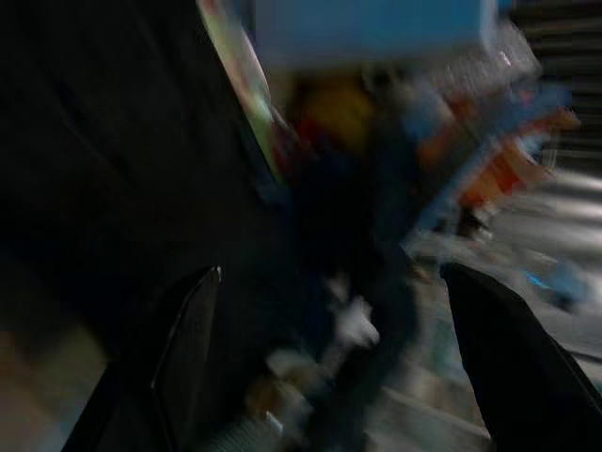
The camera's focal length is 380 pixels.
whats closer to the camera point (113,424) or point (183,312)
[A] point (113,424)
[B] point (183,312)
[A] point (113,424)

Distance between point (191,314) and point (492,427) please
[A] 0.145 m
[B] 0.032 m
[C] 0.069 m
[C] 0.069 m

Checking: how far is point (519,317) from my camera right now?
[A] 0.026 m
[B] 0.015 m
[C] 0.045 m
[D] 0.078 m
[D] 0.078 m

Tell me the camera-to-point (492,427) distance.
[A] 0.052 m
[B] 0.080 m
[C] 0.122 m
[B] 0.080 m

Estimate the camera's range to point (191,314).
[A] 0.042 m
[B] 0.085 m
[B] 0.085 m

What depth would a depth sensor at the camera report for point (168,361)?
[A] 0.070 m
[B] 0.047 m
[A] 0.070 m

